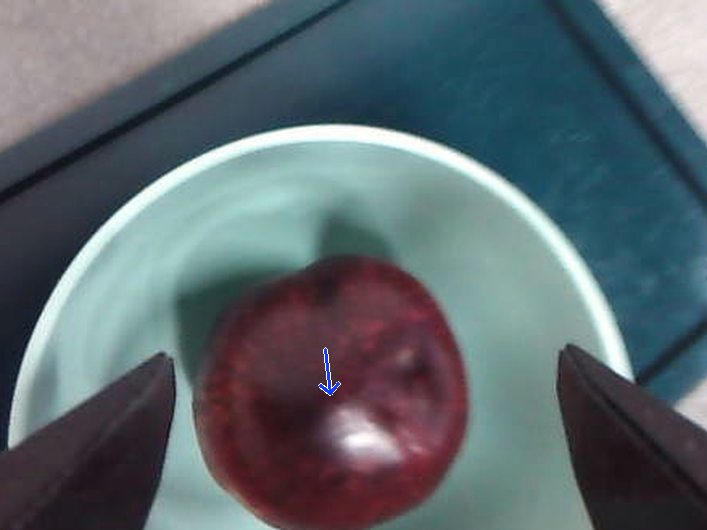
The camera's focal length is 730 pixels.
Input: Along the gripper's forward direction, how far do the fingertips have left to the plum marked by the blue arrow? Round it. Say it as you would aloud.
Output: Two centimetres.
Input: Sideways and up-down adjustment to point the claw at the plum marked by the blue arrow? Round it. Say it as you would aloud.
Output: One centimetre left, then two centimetres down.
